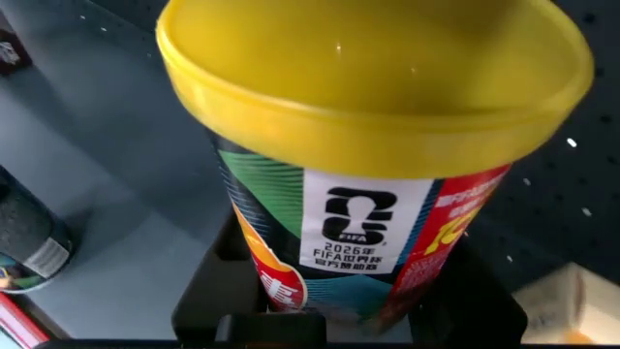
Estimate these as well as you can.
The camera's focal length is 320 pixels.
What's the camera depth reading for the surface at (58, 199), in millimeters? 340mm
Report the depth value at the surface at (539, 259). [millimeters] 327mm
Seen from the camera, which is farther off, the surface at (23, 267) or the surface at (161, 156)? The surface at (161, 156)
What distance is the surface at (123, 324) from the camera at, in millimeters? 274mm
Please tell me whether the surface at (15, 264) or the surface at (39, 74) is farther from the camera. The surface at (39, 74)
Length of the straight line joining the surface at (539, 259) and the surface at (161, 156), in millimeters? 441mm
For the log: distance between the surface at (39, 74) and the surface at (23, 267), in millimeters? 334mm
